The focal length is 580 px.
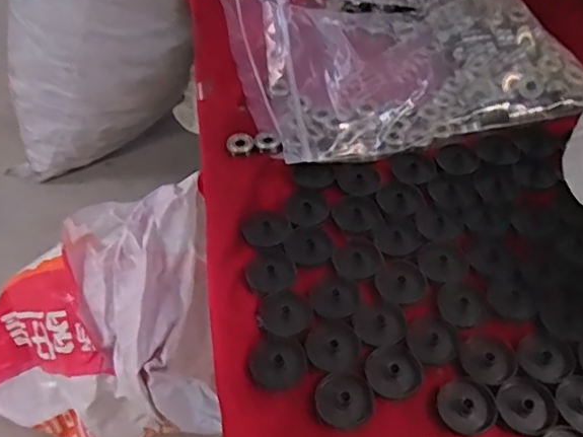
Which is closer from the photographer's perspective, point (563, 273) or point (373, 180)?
point (563, 273)

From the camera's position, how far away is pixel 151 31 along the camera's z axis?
1151mm

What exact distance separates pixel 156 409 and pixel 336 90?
0.45 m

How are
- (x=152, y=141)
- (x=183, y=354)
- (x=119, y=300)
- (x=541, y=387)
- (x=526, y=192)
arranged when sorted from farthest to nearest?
1. (x=152, y=141)
2. (x=183, y=354)
3. (x=119, y=300)
4. (x=526, y=192)
5. (x=541, y=387)

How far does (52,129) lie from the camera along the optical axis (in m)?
1.29

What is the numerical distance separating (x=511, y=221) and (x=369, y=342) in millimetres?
142

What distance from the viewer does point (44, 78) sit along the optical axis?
4.231 feet

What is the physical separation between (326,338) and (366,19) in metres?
0.28

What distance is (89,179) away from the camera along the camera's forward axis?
141.5 centimetres

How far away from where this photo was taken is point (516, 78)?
49.0 centimetres

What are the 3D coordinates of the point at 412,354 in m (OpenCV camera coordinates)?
(0.073, 0.082, 0.346)

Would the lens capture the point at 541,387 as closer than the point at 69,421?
Yes

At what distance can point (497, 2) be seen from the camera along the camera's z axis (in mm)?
543

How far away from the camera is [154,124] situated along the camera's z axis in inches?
55.36

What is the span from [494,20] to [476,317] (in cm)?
30.0

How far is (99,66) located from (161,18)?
0.592 ft

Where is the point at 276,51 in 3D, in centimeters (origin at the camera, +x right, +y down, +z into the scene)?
(-1.1, -12.5, 44.5)

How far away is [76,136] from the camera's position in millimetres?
1302

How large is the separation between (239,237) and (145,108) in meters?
0.98

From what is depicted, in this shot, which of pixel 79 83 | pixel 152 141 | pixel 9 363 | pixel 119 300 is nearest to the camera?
pixel 119 300

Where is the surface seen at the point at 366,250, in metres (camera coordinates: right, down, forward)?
(0.051, 0.022, 0.397)

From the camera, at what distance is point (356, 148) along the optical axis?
1.451ft
